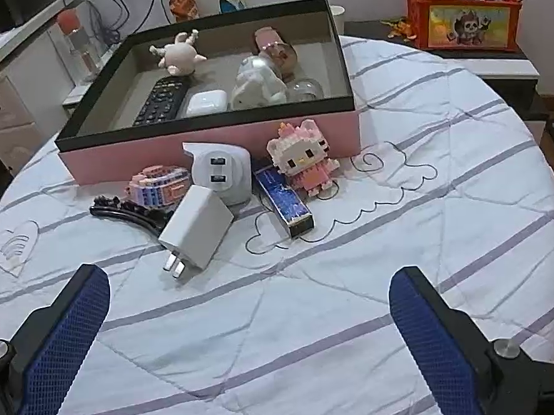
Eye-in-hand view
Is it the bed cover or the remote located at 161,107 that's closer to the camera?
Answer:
the bed cover
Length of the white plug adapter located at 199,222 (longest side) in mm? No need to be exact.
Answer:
64 mm
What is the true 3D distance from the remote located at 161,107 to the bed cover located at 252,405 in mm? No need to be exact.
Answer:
315 mm
